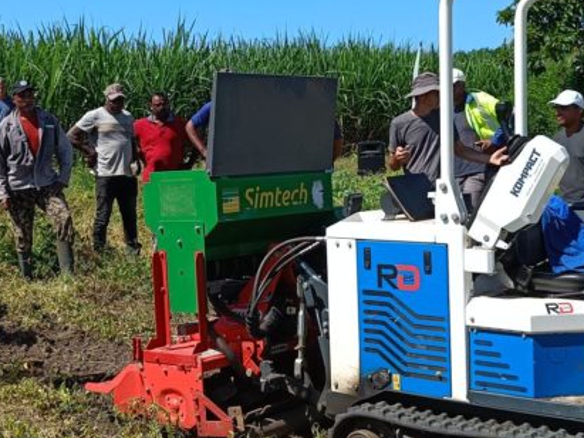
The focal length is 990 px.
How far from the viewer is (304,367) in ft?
16.8

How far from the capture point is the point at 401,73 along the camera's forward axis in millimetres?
23429

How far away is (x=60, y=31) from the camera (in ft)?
58.4

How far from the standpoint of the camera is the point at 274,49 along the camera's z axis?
22894 mm

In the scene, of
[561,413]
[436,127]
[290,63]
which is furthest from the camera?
[290,63]

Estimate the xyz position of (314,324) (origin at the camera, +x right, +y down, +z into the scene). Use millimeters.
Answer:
(114, 541, 5132)

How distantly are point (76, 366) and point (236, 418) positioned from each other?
1.98 metres

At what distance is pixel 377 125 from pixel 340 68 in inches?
68.2

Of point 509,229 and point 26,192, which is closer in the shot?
point 509,229

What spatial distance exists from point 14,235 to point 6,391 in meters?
3.40

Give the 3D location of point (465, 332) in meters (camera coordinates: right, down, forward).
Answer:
(0.75, 0.49, 4.36)

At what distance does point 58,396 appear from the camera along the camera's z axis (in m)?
5.86

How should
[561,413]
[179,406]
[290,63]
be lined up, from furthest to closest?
[290,63], [179,406], [561,413]

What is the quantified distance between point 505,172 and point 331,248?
3.15 ft

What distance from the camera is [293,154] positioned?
5.48m

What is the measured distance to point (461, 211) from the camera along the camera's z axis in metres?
4.31

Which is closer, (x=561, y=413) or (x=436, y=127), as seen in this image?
(x=561, y=413)

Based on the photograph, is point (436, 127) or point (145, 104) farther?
point (145, 104)

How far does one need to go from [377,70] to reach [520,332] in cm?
1934

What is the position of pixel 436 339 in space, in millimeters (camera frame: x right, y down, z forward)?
(642, 531, 4463)

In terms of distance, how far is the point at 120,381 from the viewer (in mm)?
5554

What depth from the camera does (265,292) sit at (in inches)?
212

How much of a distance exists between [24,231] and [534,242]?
565cm
